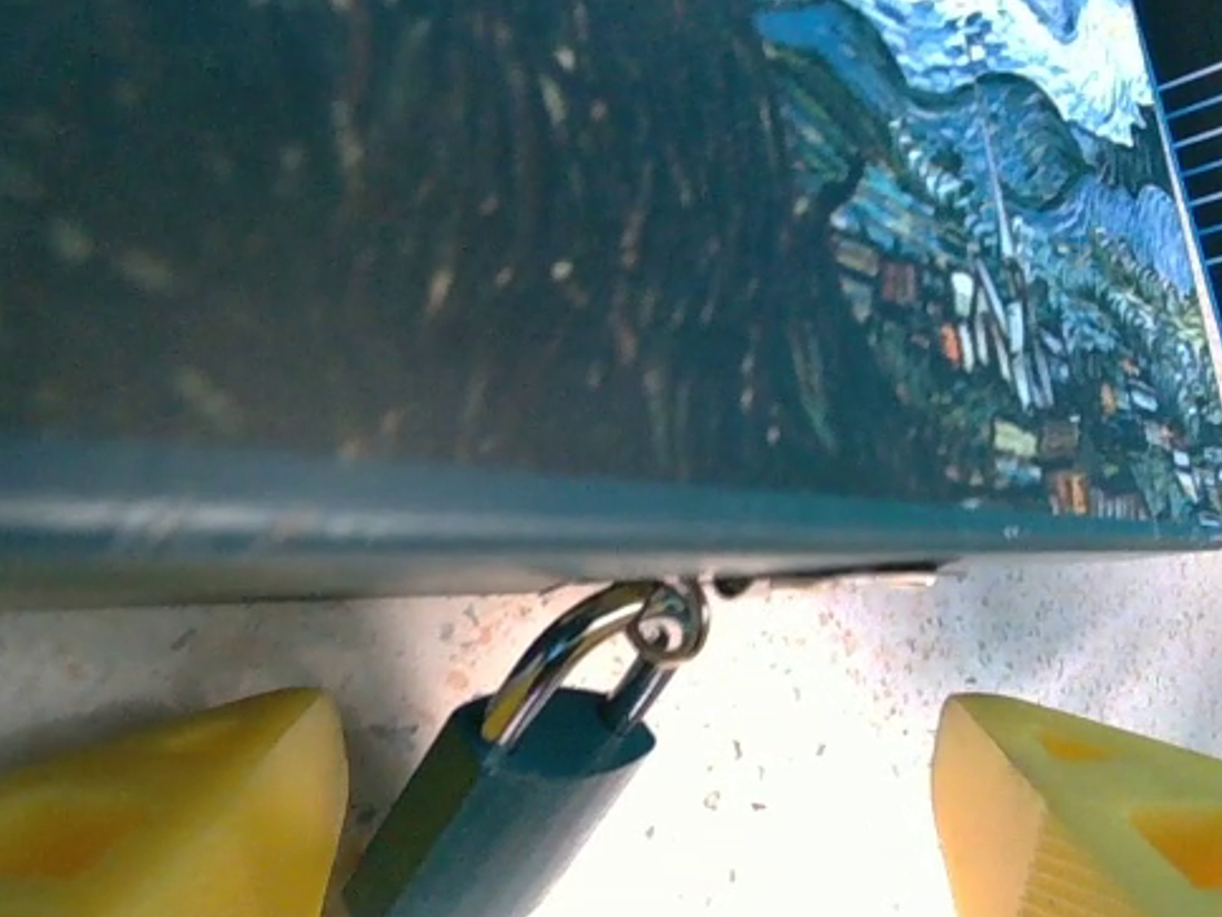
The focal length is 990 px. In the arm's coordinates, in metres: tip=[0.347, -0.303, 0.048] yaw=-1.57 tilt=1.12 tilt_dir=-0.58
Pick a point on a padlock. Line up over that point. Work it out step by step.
Padlock: at (526, 764)
Where the gripper would land: (621, 744)
Offset right in the image ≈ -0.011 m
Offset up in the image ≈ -0.002 m
Image right, in the arm's axes = (cos(yaw), sin(yaw)) = (cos(-1.57), sin(-1.57)) = (0.001, -1.000)
Image up, in the arm's axes = (-sin(yaw), cos(yaw)) = (1.000, 0.001)
Move = offset right × image right + offset up × image up = -0.011 × (0.001, -1.000) + (-0.002) × (1.000, 0.001) = (-0.002, 0.011) m
Goal = tip + move = (0.347, -0.303) + (-0.002, 0.011) = (0.345, -0.292) m
Distance to move = √((-0.002)² + 0.011²) = 0.011 m
Lined up already (within 0.02 m)? 0.011 < 0.02, so yes
